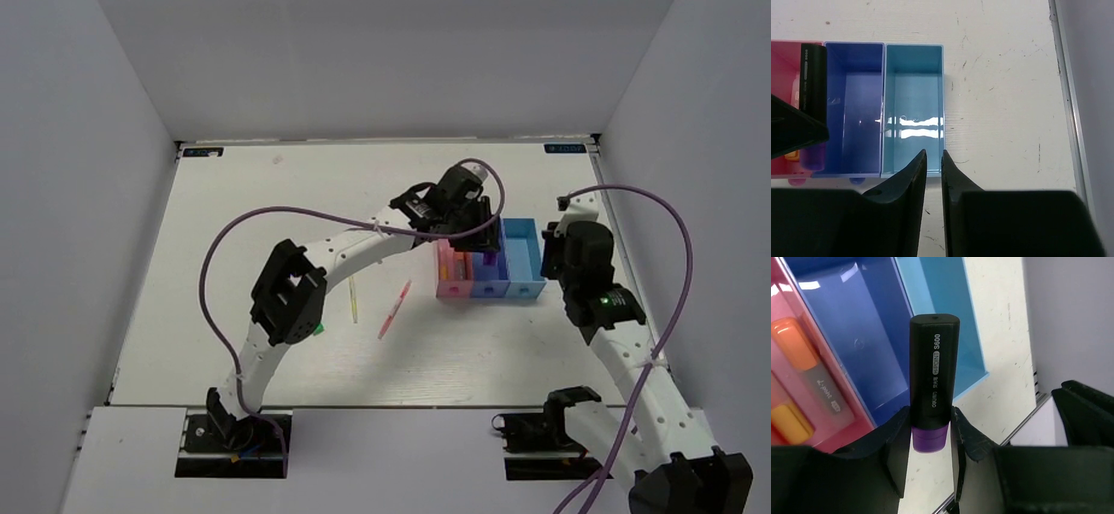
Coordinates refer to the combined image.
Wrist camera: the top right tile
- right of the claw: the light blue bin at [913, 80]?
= No
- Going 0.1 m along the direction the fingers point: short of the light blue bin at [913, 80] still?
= Yes
